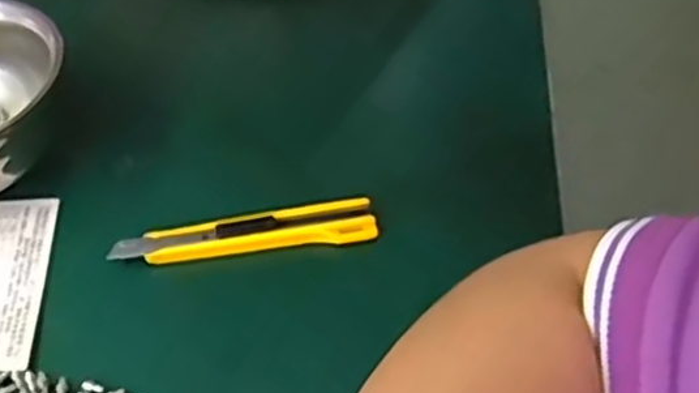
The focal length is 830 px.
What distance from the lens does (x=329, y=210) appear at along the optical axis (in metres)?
0.410

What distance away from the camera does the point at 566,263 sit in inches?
12.16

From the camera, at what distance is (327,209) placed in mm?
410

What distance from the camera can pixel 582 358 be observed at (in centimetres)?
28.1

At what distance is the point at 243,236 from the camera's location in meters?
0.402

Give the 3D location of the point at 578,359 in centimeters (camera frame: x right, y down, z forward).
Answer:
(7.4, 5.4, 28.1)

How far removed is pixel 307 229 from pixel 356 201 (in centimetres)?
2.9

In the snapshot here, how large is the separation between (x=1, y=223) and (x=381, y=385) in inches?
9.54

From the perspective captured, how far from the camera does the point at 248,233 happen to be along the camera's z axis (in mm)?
403

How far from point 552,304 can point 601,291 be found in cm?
1.7

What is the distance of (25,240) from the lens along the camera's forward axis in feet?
1.334

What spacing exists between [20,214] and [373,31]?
323 millimetres

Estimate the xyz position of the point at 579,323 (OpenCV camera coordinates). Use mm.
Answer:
(76, 43, 289)

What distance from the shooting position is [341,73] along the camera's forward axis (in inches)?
25.86

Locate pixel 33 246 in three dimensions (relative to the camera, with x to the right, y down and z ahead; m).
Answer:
(-0.161, 0.025, 0.405)

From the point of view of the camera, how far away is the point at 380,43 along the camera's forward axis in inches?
25.29

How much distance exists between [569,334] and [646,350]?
1.01 inches

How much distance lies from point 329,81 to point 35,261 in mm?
320
